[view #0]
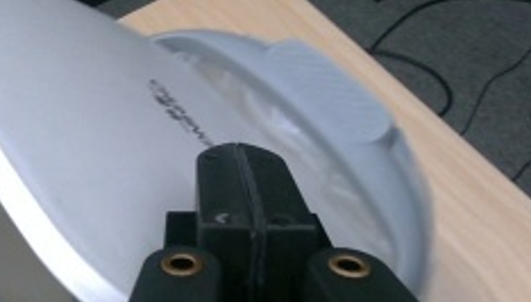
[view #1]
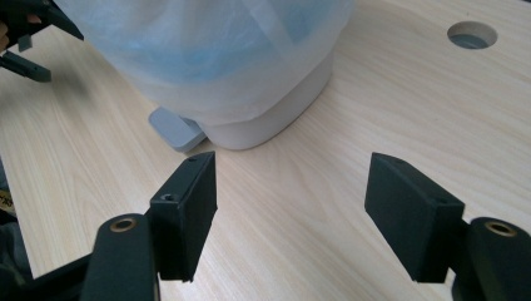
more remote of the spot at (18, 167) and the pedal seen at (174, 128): The spot at (18, 167)
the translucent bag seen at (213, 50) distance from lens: 16.1 cm
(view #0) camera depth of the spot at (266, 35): 58.1 cm
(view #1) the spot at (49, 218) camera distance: 28.4 cm
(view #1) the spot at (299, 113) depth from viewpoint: 28.7 cm
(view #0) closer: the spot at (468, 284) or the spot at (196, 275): The spot at (196, 275)
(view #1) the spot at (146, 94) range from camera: 22.1 cm
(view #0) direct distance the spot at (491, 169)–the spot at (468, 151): 2.5 cm
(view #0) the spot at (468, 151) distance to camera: 49.3 cm
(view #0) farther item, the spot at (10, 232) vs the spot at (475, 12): The spot at (475, 12)
